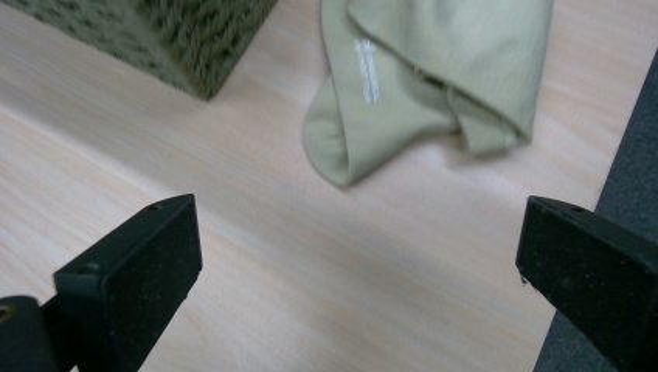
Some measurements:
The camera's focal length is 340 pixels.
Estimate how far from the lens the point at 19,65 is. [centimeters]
19.7
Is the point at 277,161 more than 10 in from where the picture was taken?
No.
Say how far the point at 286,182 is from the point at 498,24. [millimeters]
149
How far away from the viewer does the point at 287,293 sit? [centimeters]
16.3
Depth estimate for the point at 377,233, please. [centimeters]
16.7
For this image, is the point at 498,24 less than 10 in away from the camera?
Yes.
